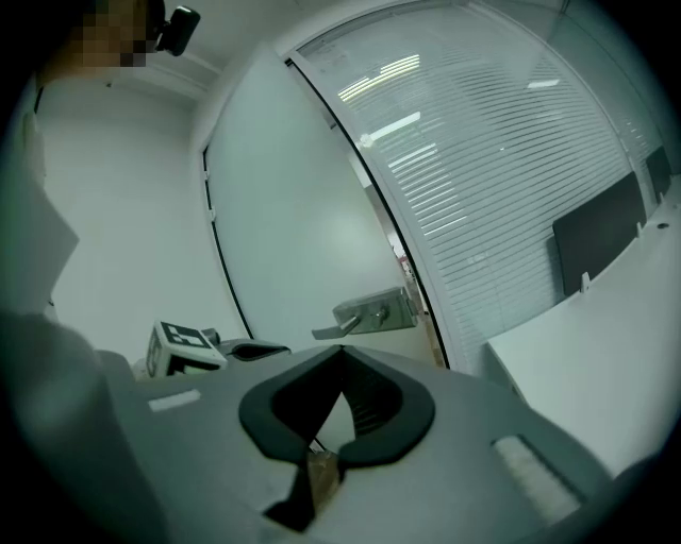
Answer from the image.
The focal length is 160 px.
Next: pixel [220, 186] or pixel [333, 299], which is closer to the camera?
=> pixel [333, 299]
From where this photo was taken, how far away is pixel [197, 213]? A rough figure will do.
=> 74 cm
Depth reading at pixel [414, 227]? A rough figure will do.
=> 40 cm
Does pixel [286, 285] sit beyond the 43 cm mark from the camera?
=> yes
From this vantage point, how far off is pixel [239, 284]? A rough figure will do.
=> 72 cm
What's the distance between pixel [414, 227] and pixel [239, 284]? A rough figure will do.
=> 79 cm
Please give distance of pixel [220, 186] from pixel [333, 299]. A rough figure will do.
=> 86 cm
